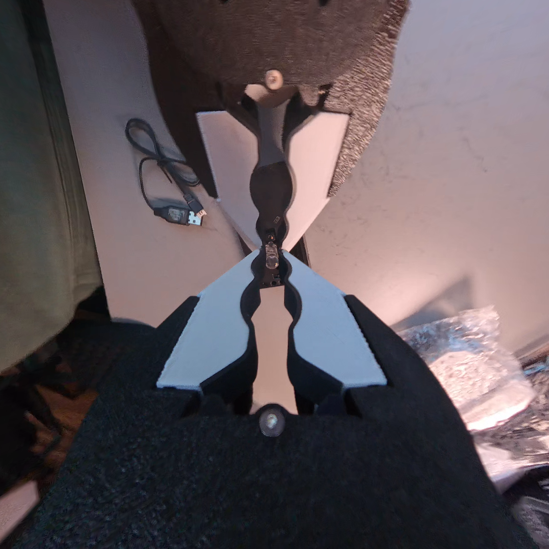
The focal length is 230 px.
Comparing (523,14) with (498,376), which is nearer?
(523,14)

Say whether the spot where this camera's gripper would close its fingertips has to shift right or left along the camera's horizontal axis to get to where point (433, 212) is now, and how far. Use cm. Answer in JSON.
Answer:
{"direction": "right", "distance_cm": 13.6}

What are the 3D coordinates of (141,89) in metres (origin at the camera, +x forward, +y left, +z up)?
(0.191, 0.110, 0.154)

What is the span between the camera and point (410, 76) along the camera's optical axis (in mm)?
163

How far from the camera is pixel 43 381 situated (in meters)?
1.226

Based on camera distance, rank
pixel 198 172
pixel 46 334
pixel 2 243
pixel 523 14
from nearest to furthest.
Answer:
1. pixel 198 172
2. pixel 523 14
3. pixel 2 243
4. pixel 46 334

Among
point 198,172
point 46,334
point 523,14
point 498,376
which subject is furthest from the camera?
point 46,334

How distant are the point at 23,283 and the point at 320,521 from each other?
0.294 metres

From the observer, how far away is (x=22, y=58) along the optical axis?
0.567 ft

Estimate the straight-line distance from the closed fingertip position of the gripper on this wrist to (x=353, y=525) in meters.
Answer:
0.128

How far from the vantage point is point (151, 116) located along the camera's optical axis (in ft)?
0.652

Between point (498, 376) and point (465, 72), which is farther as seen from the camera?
point (498, 376)

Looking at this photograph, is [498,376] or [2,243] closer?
[2,243]

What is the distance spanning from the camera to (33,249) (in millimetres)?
208

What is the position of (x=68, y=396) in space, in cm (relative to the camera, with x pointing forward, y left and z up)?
(154.3, 138.0, -81.7)

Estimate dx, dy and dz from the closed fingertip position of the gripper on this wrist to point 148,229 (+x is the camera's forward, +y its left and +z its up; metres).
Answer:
(0.090, 0.133, 0.033)

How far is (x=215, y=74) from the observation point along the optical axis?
83 millimetres

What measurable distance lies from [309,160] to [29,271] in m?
0.267

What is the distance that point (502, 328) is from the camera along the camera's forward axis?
0.754 ft

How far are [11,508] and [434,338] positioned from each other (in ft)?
11.535

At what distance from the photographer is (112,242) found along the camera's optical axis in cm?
25.6

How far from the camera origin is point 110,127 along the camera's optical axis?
207 mm

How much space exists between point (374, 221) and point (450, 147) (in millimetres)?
74

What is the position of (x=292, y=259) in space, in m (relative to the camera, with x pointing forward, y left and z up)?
(0.122, -0.009, 0.008)

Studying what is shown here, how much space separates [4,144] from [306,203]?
9.13 inches

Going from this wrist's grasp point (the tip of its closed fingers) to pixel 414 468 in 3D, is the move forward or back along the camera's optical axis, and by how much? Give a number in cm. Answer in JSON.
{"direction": "back", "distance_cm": 10.8}

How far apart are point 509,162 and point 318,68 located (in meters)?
0.187
